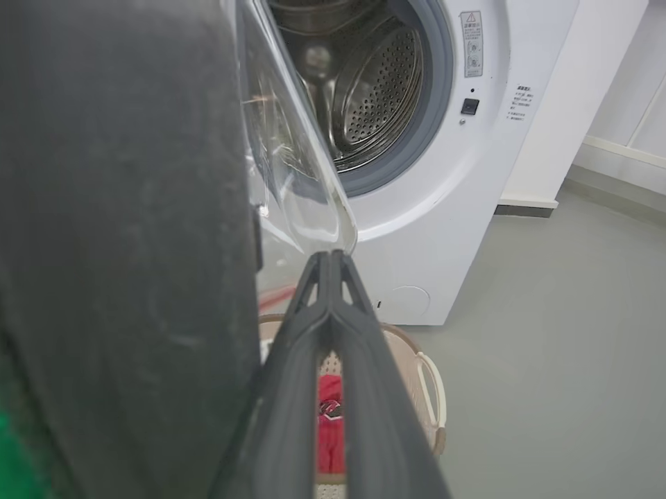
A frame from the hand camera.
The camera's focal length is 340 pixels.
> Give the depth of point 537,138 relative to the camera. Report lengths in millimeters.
1135 millimeters.
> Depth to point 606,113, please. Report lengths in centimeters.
158.1 centimeters.
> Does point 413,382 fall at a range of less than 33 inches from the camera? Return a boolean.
True
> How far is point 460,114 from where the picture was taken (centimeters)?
49.8 centimeters.
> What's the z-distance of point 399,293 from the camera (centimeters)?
68.2 centimeters.
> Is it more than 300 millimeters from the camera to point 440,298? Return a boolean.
True
